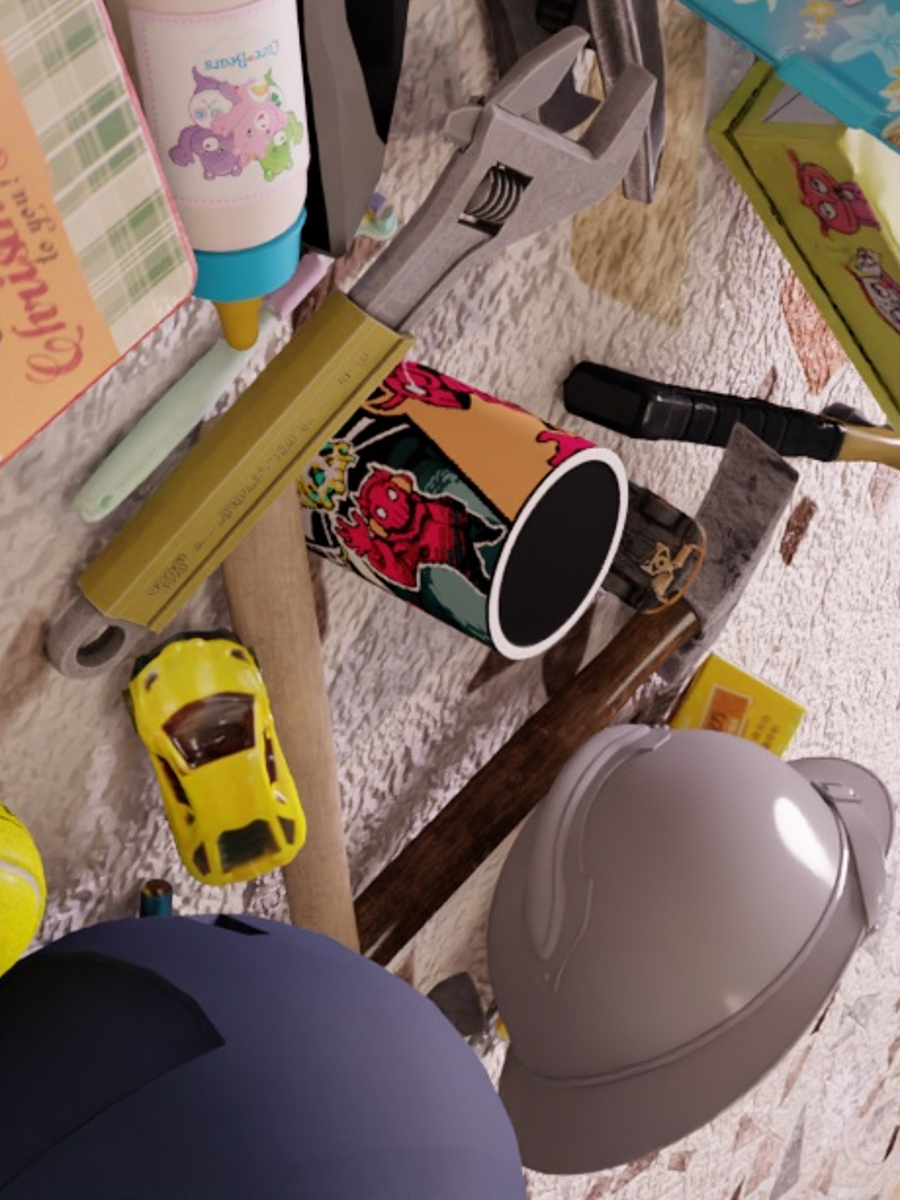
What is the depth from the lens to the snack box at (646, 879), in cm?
97.8
